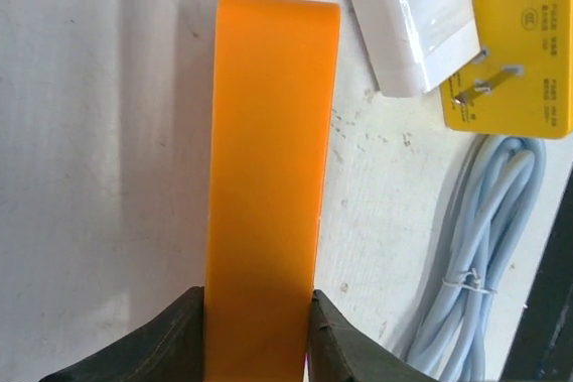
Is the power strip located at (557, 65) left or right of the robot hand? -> Hmm, right.
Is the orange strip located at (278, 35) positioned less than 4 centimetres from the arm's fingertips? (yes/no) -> no
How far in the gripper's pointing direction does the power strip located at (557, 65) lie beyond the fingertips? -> 7.7 centimetres more.
